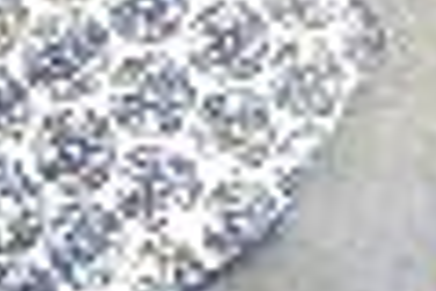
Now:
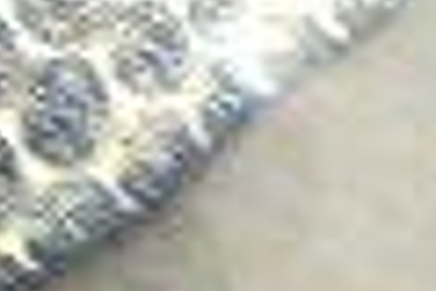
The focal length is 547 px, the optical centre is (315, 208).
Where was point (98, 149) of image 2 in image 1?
out of view
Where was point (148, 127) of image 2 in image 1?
out of view
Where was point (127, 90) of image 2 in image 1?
out of view
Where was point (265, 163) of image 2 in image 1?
out of view
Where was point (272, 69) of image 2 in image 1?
out of view
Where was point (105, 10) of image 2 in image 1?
out of view
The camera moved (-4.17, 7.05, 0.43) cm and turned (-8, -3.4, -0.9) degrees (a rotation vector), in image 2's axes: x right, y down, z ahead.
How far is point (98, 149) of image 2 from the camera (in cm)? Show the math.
Match in image 1: out of view, so can't triangulate
Depth ≈ 18.6 cm
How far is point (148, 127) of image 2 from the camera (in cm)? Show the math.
Match in image 1: out of view, so can't triangulate
Depth ≈ 20.0 cm
